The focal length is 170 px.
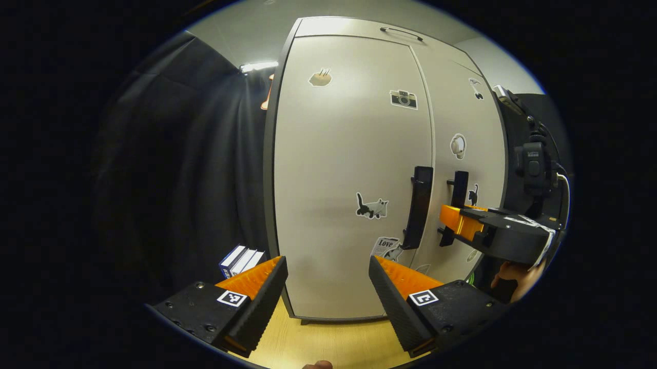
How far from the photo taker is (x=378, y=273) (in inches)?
4.55

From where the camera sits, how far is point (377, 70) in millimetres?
207

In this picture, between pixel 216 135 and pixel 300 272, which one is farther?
pixel 216 135

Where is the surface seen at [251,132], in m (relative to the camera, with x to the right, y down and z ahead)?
(-0.412, -0.334, 0.769)

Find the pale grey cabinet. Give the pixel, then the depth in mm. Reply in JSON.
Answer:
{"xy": [349, 169], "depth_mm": 234}

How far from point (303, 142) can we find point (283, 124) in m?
0.047

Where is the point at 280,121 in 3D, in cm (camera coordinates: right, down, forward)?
(-7.3, -11.3, 22.4)

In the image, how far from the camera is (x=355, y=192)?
0.785 ft

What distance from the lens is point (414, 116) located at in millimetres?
217

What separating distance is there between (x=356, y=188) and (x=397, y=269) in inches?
5.89

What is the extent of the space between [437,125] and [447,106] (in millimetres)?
63

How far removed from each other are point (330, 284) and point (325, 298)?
0.201 feet

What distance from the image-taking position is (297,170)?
9.29 inches

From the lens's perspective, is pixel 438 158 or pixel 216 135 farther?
pixel 216 135

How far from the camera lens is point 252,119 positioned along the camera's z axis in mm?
764

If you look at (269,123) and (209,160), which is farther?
(209,160)

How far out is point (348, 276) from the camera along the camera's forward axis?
267 mm

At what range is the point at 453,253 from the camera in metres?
0.252
